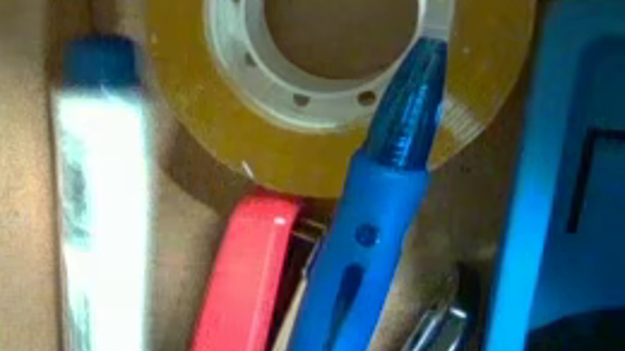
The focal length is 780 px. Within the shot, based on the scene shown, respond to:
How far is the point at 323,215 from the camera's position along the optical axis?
0.134 metres

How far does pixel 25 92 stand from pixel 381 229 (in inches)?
2.40

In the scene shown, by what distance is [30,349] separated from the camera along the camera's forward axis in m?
0.131

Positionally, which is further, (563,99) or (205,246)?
(205,246)

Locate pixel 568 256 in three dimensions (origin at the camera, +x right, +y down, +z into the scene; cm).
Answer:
(3.5, 1.2, 11.8)

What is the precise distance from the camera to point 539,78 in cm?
11.2

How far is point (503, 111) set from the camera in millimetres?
131

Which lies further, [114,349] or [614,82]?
[114,349]

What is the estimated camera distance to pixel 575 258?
0.118 m

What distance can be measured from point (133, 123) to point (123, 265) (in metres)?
0.025

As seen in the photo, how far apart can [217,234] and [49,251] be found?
0.108 feet

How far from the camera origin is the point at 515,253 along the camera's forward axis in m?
0.117

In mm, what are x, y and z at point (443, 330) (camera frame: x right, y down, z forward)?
(21, 26, 138)

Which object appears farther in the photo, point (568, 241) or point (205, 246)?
point (205, 246)

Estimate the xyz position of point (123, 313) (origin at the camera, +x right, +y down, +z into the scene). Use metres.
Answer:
(-0.033, 0.024, 0.132)

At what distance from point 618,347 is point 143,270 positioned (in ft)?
0.241

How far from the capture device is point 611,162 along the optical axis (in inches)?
4.49

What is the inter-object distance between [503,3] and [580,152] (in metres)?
0.022

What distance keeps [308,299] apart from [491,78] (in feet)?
0.134

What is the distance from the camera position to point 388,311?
0.482 feet

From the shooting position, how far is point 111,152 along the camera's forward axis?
0.122 m
